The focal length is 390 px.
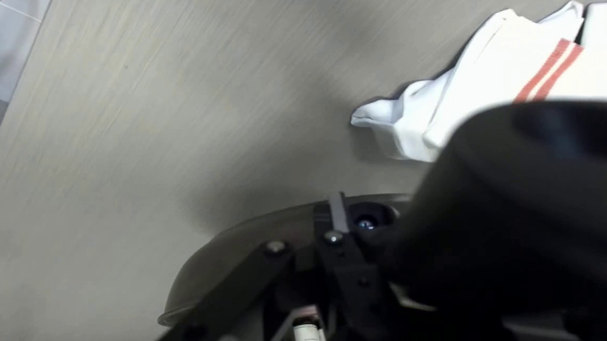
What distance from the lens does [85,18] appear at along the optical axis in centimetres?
30.1

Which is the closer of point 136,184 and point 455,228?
point 455,228

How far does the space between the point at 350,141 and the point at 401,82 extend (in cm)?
9.5

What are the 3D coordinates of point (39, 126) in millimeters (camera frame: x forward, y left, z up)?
(366, 246, 41)

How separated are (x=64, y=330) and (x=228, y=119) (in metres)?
0.580

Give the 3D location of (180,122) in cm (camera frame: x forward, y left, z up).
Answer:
(39.9, 12.5, 4.9)

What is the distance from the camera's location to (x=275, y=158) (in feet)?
1.549

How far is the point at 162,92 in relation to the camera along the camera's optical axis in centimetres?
36.6

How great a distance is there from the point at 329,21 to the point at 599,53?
0.926 ft

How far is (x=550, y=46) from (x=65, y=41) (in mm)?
439

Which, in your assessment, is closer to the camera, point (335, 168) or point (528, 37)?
point (528, 37)

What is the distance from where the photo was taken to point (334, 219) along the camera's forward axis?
0.145 meters

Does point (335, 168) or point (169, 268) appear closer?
point (335, 168)

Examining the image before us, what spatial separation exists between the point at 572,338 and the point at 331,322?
0.061 metres

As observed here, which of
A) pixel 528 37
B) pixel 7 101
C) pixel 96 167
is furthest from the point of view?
pixel 96 167

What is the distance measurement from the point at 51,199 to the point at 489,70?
0.494 meters

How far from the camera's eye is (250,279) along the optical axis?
0.342 ft

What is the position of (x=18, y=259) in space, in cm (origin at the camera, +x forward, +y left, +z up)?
(51.7, 37.7, -11.8)

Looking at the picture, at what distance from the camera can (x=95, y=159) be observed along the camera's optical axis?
412 millimetres

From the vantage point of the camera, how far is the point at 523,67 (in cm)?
39.0

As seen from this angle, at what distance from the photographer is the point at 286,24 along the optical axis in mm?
338

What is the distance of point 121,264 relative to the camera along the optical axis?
58.0 centimetres

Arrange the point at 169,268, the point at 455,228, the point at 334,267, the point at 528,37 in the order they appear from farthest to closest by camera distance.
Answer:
the point at 169,268
the point at 528,37
the point at 334,267
the point at 455,228
